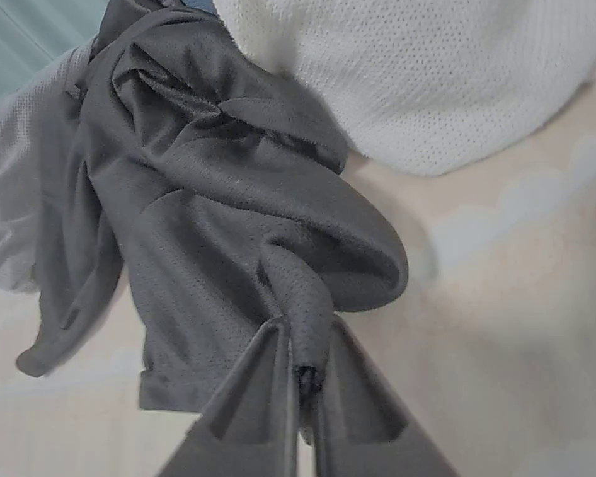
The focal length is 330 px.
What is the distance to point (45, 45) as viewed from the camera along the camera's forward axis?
109.4cm

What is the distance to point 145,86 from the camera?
14.2 centimetres

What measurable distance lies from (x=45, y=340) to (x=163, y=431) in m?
0.125

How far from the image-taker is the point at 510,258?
89mm

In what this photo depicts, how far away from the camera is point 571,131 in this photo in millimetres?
88

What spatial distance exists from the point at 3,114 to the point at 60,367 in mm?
210

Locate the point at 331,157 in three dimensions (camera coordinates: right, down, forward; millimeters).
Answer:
(13, -30, 121)

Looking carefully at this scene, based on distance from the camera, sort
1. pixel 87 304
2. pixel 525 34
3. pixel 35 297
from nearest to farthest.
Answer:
pixel 525 34 → pixel 87 304 → pixel 35 297

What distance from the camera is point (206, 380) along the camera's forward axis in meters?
0.116

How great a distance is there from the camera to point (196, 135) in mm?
132

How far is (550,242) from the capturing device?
83 millimetres

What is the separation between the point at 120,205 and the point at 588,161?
0.201 metres

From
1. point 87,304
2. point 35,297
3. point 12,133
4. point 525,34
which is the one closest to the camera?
point 525,34

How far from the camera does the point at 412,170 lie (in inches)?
4.48

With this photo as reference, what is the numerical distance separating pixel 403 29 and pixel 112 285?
0.657ft

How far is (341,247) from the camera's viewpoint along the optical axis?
108 mm

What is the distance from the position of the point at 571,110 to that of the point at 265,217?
0.390 feet

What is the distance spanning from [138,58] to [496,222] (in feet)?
0.549

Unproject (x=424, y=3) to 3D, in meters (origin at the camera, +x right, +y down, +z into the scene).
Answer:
(0.041, -0.071, 0.080)

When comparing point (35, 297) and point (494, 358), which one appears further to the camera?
point (35, 297)

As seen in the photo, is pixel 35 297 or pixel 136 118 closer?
pixel 136 118

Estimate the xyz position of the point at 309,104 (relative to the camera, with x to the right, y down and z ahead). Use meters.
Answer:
(0.005, -0.051, 0.119)

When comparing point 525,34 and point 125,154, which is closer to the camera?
point 525,34
